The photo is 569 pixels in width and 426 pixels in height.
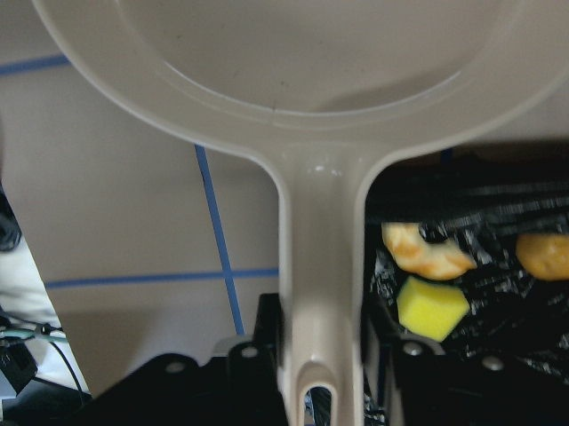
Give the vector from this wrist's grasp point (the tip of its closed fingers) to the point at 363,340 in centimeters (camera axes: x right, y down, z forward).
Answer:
(1.4, 0.7, -1.2)

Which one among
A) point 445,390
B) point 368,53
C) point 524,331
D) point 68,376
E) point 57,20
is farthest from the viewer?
point 68,376

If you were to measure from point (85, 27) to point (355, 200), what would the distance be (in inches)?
4.70

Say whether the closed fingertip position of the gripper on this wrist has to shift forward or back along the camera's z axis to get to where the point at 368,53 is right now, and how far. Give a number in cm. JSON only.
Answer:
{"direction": "forward", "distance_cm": 3.1}

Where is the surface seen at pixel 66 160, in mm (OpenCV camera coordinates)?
(-244, -56, 449)

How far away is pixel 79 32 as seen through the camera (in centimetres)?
15.0

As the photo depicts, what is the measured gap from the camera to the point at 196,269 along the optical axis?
1.627ft

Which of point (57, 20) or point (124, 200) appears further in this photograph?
point (124, 200)

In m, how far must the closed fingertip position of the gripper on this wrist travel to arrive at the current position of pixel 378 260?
0.262

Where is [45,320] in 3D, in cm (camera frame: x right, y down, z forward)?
(-37.9, 16.8, 63.8)

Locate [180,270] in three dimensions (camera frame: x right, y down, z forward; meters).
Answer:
(-0.134, 0.070, 0.499)

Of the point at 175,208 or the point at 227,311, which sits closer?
the point at 175,208

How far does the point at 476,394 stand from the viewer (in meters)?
0.099

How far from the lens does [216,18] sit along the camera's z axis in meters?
0.184

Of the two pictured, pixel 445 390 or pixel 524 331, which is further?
pixel 524 331

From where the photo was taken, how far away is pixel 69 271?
20.27 inches

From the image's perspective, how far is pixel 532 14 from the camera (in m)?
0.176

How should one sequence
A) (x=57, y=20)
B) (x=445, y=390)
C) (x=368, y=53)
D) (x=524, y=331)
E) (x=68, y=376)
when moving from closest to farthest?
(x=445, y=390) < (x=57, y=20) < (x=368, y=53) < (x=524, y=331) < (x=68, y=376)

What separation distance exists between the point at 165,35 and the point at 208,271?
1.142ft

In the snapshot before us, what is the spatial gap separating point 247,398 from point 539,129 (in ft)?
1.276

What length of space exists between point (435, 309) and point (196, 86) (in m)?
0.331

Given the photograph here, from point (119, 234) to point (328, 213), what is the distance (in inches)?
15.59

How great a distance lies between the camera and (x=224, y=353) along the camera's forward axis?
10.8 cm

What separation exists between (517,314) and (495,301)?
0.092ft

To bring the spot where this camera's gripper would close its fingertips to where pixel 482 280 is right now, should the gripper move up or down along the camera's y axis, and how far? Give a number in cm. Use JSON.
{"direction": "down", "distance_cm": 2.9}

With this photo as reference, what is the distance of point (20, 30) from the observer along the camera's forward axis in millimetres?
394

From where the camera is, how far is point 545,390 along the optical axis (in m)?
0.092
